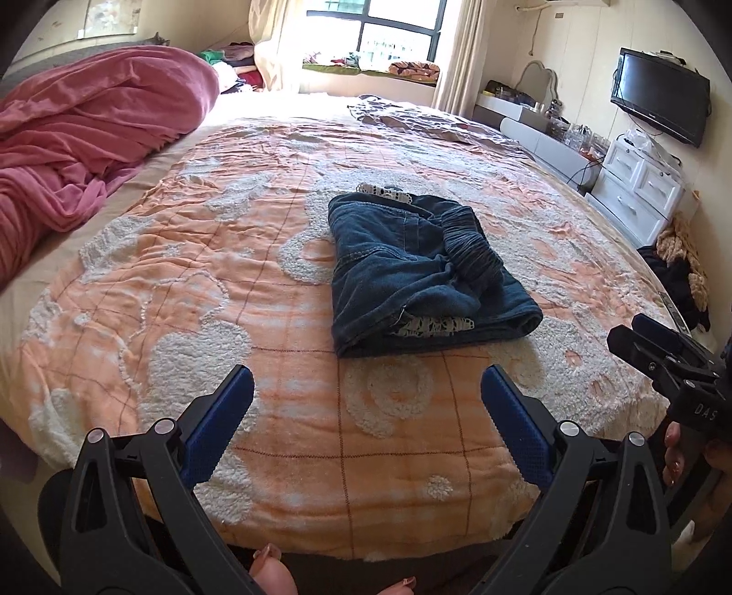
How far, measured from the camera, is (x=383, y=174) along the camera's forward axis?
486mm

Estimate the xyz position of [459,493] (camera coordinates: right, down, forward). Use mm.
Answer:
(60, 129, 140)

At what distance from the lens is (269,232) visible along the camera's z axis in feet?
1.015

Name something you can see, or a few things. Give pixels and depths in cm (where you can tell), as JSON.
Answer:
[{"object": "bed", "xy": [137, 298], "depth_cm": 20.0}, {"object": "folded denim pants", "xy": [421, 270], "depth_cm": 19.5}, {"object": "pink blanket", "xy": [92, 128]}, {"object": "orange bedspread", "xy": [183, 284], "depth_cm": 22.2}]

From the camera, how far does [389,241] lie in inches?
9.90

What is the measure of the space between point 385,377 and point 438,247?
12.9 cm

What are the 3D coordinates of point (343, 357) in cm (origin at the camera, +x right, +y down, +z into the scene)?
(-1.6, 4.6, 19.6)

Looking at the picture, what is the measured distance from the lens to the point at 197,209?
12.56 inches

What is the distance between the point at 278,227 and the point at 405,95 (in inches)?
112.46

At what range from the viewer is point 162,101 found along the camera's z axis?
447 mm

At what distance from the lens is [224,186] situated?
1.275ft

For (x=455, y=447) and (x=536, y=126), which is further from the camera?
(x=536, y=126)

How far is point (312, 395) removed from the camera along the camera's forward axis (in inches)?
6.75

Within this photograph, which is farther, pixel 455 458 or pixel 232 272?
pixel 232 272

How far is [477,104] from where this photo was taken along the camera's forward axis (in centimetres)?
229.6

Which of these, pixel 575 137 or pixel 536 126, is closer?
pixel 575 137

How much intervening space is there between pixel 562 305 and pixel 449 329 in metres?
0.189

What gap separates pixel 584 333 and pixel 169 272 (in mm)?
457
